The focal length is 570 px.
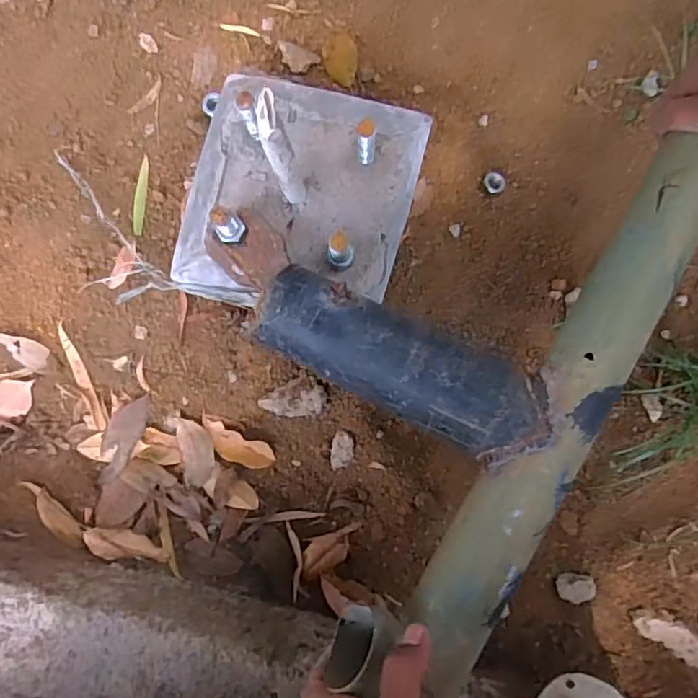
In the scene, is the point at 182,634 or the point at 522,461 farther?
the point at 182,634

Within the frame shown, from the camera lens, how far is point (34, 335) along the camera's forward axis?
56.8 centimetres

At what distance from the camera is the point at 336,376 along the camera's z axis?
42.6 centimetres

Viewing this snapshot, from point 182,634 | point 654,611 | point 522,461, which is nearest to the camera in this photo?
point 522,461

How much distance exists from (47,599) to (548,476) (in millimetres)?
406

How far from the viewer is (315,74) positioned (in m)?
0.607

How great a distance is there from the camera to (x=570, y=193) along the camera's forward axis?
60.4 cm

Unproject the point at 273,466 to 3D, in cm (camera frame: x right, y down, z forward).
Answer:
(-7.7, 12.1, 58.6)

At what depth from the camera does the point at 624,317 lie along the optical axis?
0.385m

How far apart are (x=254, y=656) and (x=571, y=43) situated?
2.225 feet

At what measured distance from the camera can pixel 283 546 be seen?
564 mm

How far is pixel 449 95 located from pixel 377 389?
1.231ft

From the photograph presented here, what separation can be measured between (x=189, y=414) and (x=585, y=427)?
0.378 meters

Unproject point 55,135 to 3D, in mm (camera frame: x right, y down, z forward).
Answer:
(-298, -217, 582)

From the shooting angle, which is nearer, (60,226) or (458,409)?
(458,409)

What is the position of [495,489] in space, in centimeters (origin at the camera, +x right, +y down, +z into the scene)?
(9.5, 9.2, 37.3)

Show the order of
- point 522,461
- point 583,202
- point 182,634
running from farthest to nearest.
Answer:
point 583,202
point 182,634
point 522,461

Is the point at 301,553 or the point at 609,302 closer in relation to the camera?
the point at 609,302

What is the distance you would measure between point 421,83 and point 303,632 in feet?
1.842

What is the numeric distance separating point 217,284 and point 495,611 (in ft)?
1.147

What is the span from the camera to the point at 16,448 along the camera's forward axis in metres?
0.561

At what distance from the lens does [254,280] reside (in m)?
0.483

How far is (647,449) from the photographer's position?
55.1 cm
